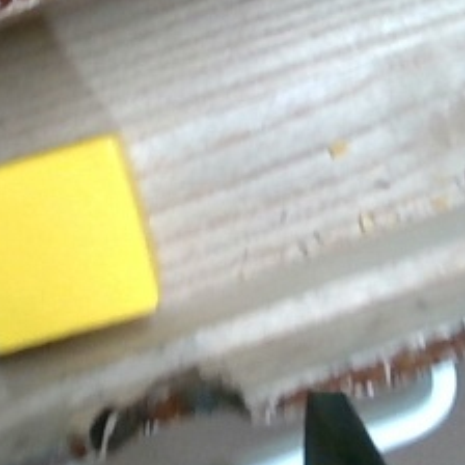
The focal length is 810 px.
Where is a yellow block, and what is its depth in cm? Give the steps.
Pixel: (52, 233)
Opposite edges: (31, 157), (79, 331)
Apparent span = sqrt((79 - 31)^2 + (331 - 157)^2) = 180 px
Real span: about 4.9 cm
Depth = focal length * real span / apparent span = 810 * 4.9 / 180 = 22.1 cm
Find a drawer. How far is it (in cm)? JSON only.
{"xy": [403, 108], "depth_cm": 26.3}
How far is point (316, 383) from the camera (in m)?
0.198
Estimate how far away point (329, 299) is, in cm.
22.8
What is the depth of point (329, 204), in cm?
26.5
